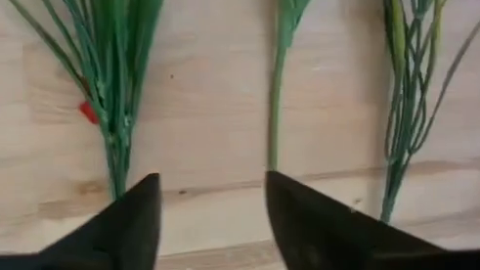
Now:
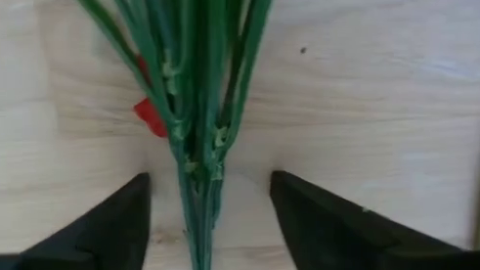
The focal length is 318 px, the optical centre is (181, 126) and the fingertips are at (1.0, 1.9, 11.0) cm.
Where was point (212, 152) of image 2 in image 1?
[123, 129]
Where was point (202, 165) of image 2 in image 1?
[118, 137]
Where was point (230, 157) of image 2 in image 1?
[132, 135]
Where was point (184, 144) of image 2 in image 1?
[108, 125]
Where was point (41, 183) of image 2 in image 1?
[17, 154]
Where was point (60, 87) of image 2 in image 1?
[33, 94]
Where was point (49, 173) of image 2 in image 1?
[22, 147]
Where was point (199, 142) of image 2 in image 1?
[116, 125]
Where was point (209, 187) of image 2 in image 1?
[122, 151]
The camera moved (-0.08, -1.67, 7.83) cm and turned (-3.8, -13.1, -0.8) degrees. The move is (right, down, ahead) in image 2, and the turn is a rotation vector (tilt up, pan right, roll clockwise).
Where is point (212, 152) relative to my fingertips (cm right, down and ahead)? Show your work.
Same point in image 1: (123, 129)
Lens distortion: small
With the camera's turn undone = (123, 129) rotated by (3.8, 13.1, 0.8) degrees = (196, 108)
Shift in y = 108 - 152 = -44 px
Pixels from centre = 108 - 126 = -18 px
Depth = (focal length * move down - pixels from centre * move ahead) / shift = (318 * (-1.67) - (-18) * 7.83) / (-44) = (-531.06 - (-140.94)) / (-44) = -390.12 / (-44) = 8.9 cm
Right of the camera = (x - centre x) * depth / focal length = (212 - 181) * 8.9 / 318 = 0.9 cm
Down from the camera = (y - centre y) * depth / focal length = (152 - 126) * 8.9 / 318 = 0.7 cm
From the fingertips = (right, down, depth) - fingertips = (0.9, 0.7, 8.9) - (1.0, 1.9, 11.0) = (-0.1, -1.2, -2.1) cm
Is that point where the fingertips would close? no
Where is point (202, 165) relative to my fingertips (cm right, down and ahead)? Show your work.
Same point in image 1: (118, 137)
Lens distortion: small
With the camera's turn undone = (118, 137) rotated by (3.8, 13.1, 0.8) degrees = (192, 115)
Shift in y = 115 - 165 = -50 px
Pixels from centre = 115 - 126 = -11 px
Depth = (focal length * move down - pixels from centre * move ahead) / shift = (318 * (-1.67) - (-11) * 7.83) / (-50) = (-531.06 - (-86.13)) / (-50) = -444.93 / (-50) = 8.9 cm
Right of the camera = (x - centre x) * depth / focal length = (202 - 181) * 8.9 / 318 = 0.6 cm
Down from the camera = (y - centre y) * depth / focal length = (165 - 126) * 8.9 / 318 = 1.1 cm
From the fingertips = (right, down, depth) - fingertips = (0.6, 1.1, 8.9) - (1.0, 1.9, 11.0) = (-0.4, -0.8, -2.1) cm
Is that point where the fingertips would close? maybe
